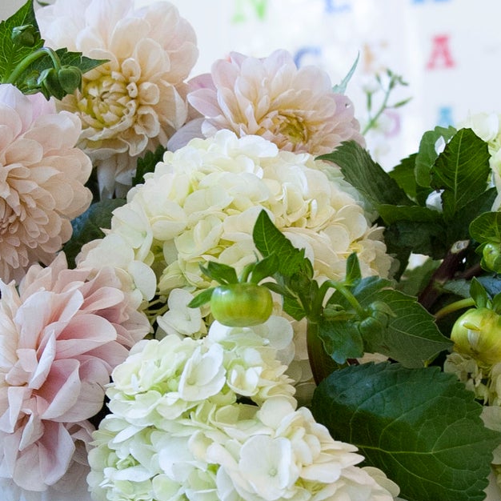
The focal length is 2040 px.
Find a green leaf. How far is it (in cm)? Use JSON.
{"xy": [414, 435], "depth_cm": 84.8}
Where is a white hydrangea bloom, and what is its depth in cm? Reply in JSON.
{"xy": [226, 218], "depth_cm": 87.4}
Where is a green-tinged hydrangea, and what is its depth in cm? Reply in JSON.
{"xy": [238, 474], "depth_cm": 80.0}
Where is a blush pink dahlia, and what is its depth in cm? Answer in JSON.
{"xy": [44, 370], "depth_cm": 86.0}
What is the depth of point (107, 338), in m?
0.870
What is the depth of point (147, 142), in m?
0.985
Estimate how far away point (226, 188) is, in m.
0.879
